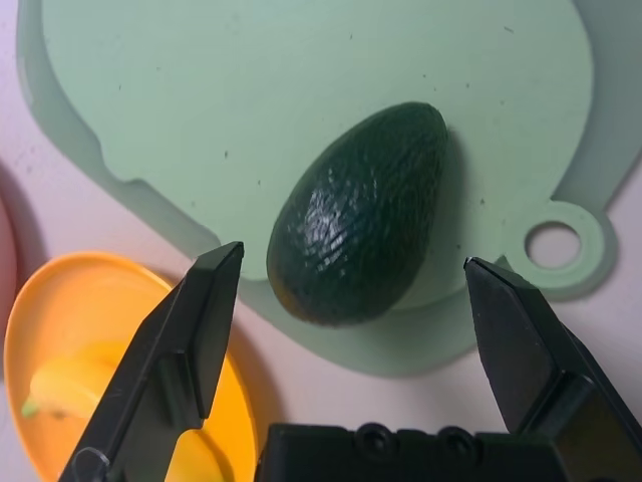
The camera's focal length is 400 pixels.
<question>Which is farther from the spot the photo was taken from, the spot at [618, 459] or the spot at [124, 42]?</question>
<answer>spot at [124, 42]</answer>
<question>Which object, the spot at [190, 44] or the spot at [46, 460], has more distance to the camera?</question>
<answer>spot at [46, 460]</answer>
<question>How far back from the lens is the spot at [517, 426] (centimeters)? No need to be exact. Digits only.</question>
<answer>9</answer>
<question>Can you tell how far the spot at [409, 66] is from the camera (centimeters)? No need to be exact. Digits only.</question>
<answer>17</answer>
